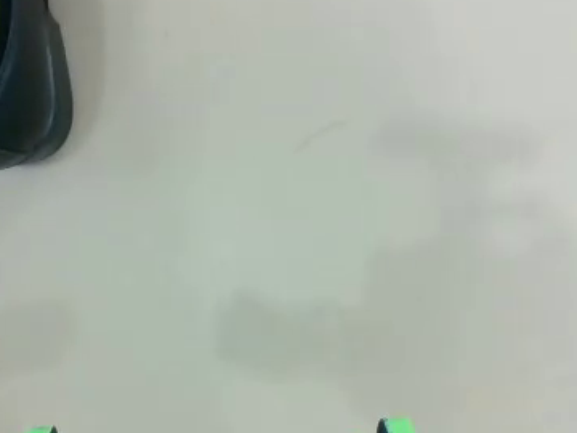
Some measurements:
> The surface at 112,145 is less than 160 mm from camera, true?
no
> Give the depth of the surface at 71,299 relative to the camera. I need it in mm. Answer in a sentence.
From the lens, the surface at 71,299 is about 296 mm away.
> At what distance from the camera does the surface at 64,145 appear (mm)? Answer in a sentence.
In camera coordinates, the surface at 64,145 has a depth of 293 mm.
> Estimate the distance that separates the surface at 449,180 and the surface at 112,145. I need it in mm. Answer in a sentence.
distance from the surface at 449,180 to the surface at 112,145 is roughly 173 mm
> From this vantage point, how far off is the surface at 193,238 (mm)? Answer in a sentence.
In this image, the depth of the surface at 193,238 is roughly 293 mm.
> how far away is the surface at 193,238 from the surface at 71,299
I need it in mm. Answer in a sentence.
In the real scene, the surface at 71,299 and the surface at 193,238 are separated by 76 mm, point to point.
